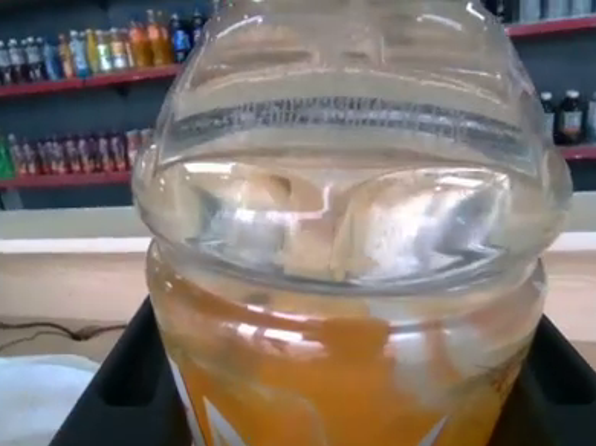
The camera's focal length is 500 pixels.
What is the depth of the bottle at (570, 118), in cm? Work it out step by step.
True size ~ 17.9 cm
Edge pixels: (570, 90), (570, 144)
Size in pixels = 144 - 90 = 54 px
Distance from the camera = focal length * true size / size in pixels = 500 * 17.9 / 54 = 165.7 cm
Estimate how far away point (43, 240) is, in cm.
62.5
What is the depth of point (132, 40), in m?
2.04
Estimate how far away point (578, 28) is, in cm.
166.5
